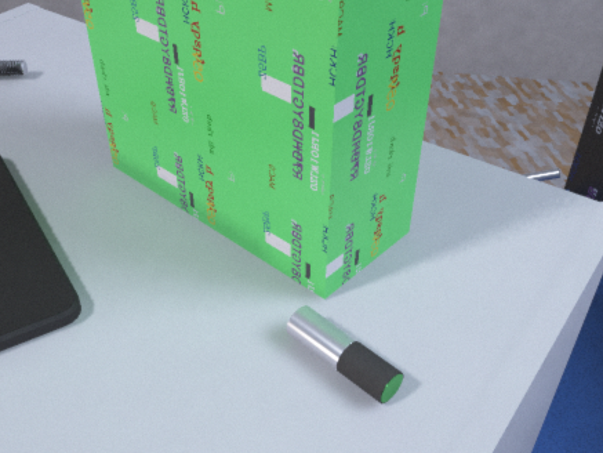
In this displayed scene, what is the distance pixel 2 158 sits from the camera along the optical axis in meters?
0.385

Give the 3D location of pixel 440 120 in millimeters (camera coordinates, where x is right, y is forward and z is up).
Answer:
(549, 2831, 413)

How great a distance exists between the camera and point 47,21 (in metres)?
0.539

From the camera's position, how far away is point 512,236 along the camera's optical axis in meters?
0.349

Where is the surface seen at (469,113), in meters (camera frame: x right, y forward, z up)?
(0.672, 2.875, 0.447)

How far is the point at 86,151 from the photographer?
403 millimetres

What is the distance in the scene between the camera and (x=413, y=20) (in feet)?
0.877

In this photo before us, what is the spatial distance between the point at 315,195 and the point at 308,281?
0.048m

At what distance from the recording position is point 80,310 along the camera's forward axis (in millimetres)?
303

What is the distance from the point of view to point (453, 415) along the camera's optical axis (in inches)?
10.48

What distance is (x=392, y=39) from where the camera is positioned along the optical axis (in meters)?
0.262

